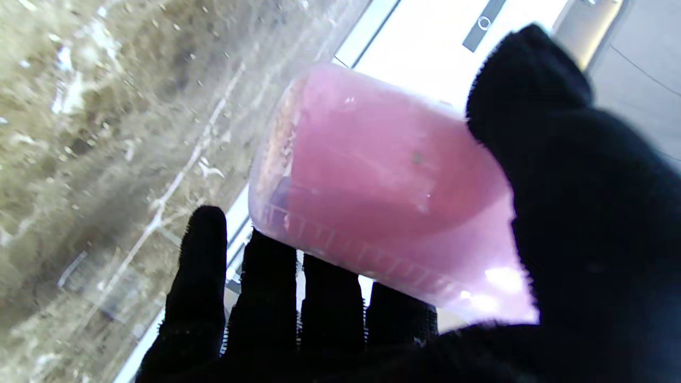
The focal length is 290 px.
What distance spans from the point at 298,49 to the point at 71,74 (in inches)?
10.40

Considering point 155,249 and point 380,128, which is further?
point 155,249

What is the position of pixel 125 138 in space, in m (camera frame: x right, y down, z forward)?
(-0.128, -0.032, 0.180)

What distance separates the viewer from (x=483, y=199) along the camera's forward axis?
72 millimetres

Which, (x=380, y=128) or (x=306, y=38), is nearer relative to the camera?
(x=380, y=128)

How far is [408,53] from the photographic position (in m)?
0.605

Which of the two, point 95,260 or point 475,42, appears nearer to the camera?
point 95,260

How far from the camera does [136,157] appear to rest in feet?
0.653

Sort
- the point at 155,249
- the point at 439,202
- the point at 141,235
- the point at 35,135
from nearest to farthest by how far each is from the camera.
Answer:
the point at 439,202
the point at 35,135
the point at 141,235
the point at 155,249

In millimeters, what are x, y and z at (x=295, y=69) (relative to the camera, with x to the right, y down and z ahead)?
(-46, -157, 378)

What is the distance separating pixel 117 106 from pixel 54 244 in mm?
95

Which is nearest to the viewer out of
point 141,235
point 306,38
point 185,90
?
point 185,90

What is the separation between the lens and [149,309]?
37.8cm

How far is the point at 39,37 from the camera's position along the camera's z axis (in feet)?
0.362

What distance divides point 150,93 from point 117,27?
46 mm

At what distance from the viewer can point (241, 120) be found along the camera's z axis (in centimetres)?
31.6

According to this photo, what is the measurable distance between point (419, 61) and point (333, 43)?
0.757ft

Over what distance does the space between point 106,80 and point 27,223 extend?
0.281ft

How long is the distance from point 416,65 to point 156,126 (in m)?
0.549

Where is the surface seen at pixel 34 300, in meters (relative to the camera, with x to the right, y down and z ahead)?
(-0.190, 0.071, 0.182)

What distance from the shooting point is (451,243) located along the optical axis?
0.074 meters

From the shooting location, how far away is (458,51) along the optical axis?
0.616 m

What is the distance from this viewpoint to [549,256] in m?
0.048
